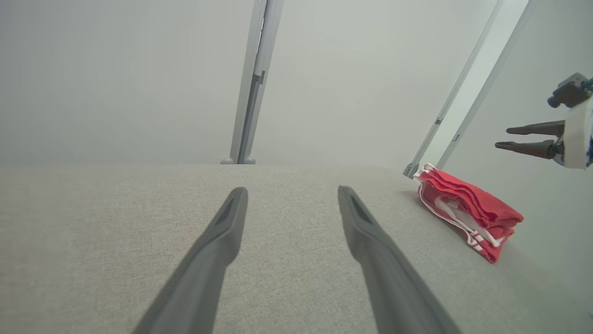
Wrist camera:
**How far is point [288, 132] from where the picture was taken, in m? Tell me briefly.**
The z-distance from the camera to point [288, 132] is 0.777m.

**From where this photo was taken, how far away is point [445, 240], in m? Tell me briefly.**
The depth of point [445, 240] is 0.346m.

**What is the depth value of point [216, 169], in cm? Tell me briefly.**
The distance between the lens and point [216, 169] is 37.2cm.

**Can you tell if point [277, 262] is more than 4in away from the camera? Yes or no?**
yes

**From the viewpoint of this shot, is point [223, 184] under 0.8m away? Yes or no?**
yes

